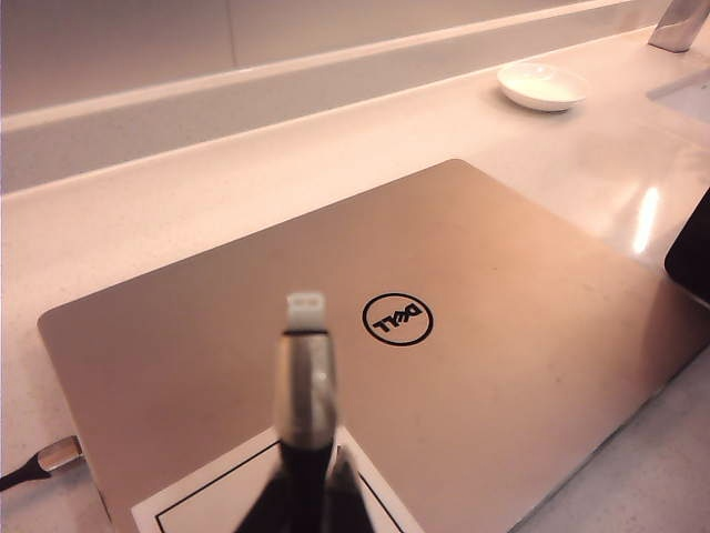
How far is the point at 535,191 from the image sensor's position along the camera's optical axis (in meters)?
0.43

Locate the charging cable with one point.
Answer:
[305,383]

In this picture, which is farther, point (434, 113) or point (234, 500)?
point (434, 113)

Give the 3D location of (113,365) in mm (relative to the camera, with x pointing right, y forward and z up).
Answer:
(-124, 250, -48)

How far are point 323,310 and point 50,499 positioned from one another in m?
0.15

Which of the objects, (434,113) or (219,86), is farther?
(434,113)

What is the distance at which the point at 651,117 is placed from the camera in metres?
0.56

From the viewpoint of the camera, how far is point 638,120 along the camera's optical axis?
0.55 meters

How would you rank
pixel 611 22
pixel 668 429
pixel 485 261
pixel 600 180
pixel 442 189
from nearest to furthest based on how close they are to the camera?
pixel 668 429 → pixel 485 261 → pixel 442 189 → pixel 600 180 → pixel 611 22

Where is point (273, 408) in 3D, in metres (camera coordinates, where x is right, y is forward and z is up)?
(-0.043, 0.237, -0.066)

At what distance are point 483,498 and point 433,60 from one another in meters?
0.49

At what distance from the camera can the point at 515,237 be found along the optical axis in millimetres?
346

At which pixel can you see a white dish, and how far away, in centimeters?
(543, 84), 58.7 centimeters

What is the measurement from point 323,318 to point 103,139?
25.6 cm

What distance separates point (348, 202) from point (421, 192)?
0.188 ft

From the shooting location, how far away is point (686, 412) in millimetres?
271

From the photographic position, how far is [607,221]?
15.85 inches

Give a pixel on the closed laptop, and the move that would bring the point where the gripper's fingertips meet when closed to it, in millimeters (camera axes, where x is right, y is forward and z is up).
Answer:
(444,379), offset (50, 160, -18)

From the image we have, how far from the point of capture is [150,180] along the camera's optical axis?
41.0 cm

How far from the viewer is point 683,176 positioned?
1.521 ft
